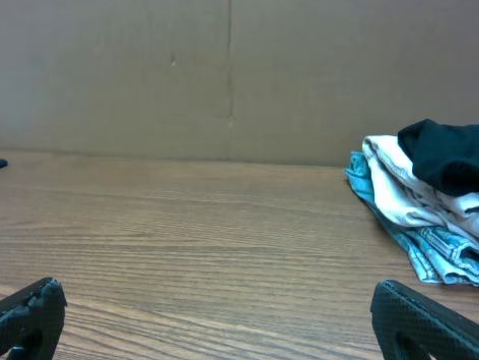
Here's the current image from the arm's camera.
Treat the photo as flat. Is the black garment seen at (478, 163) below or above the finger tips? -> Above.
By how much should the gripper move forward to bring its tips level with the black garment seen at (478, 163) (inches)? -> 8.1 inches.
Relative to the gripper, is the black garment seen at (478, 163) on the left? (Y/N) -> N.
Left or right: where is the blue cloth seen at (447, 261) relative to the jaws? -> Right.
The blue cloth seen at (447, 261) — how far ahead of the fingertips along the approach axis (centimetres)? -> 19.2 centimetres.
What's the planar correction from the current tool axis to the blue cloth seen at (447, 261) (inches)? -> 9.0 inches to the right and 5.7 inches down.
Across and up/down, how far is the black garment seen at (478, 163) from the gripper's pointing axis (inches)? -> 9.3 inches to the right and 1.7 inches down.
